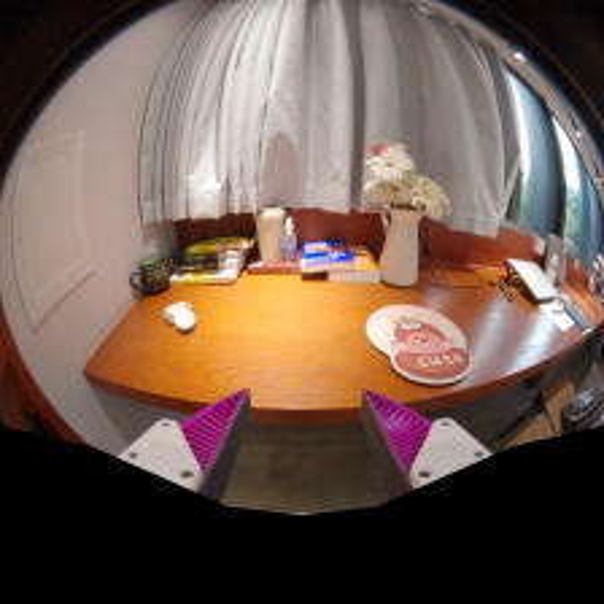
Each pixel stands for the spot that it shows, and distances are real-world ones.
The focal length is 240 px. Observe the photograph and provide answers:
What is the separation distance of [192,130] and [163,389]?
0.614 m

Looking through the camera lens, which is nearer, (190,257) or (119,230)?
(119,230)

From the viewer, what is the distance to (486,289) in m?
0.621

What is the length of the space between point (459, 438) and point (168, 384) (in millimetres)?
402

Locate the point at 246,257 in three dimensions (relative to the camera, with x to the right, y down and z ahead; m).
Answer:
(-0.179, -0.140, 0.734)

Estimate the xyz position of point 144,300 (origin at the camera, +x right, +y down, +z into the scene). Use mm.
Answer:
(-453, -2, 565)

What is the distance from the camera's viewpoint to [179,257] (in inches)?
25.78

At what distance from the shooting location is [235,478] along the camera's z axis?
2.631ft

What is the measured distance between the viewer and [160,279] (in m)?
0.576

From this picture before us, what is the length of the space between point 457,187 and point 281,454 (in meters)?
1.278

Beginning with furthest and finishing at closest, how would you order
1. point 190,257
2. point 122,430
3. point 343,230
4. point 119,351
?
point 343,230 > point 190,257 > point 122,430 > point 119,351

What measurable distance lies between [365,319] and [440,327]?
17.6 centimetres

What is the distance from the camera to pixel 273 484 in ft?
2.611

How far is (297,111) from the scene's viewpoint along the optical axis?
0.499m

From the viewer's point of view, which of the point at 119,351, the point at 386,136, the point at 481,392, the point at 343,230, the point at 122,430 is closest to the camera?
the point at 481,392

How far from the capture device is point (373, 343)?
42.3cm

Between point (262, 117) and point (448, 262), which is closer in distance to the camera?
point (262, 117)

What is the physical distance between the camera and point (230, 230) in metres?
0.782

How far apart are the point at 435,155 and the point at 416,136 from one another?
98 millimetres

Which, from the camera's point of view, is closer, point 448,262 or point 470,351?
point 470,351

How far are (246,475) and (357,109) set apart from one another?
146.3 cm

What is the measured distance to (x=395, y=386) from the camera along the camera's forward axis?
1.102ft

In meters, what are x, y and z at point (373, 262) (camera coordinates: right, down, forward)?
(0.209, -0.113, 0.670)
